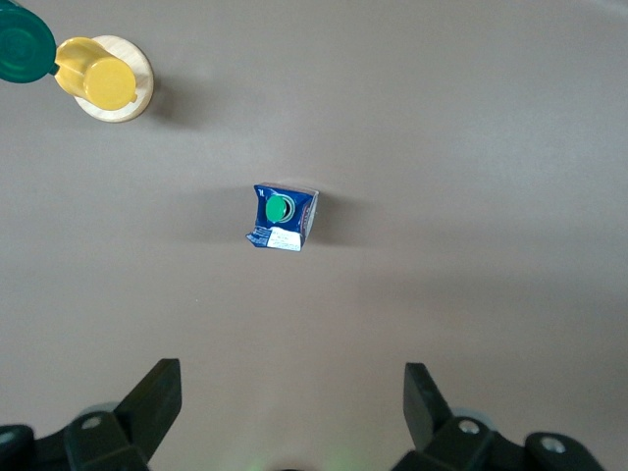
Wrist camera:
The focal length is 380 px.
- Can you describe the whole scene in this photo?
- A small blue carton with a green cap stands on a plain grey surface near the middle of the view. At the upper left are a yellow cup-like object by a round, pale wooden piece and a dark green round object cut off by the edge. Two black gripper fingers reach in from the bottom corners.
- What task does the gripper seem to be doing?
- Possibly approaching an object to pick it up
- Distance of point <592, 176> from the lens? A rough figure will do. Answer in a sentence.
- Seen from the camera, point <592, 176> lies at a depth of 62 cm.
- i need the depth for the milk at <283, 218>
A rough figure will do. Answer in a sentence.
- In this image, the depth of the milk at <283, 218> is roughly 44 cm.
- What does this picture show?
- It shows a gripper's view of a grey surface with a small blue carton, a yellow cup-like object, a pale wooden round piece and a dark green object on it.
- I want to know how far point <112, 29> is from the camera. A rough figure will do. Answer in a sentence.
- The estimated depth of point <112, 29> from the camera is 60 cm.
